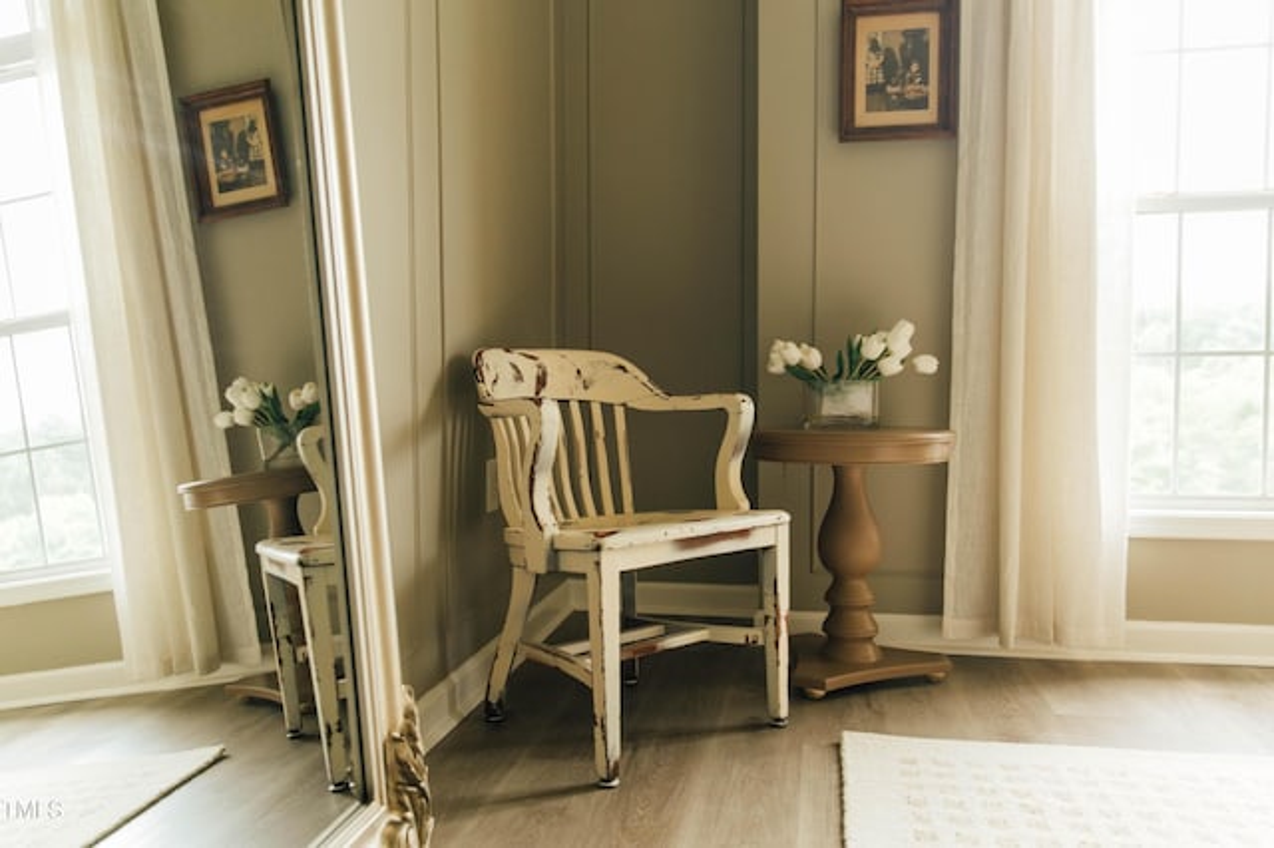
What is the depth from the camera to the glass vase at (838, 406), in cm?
239.3
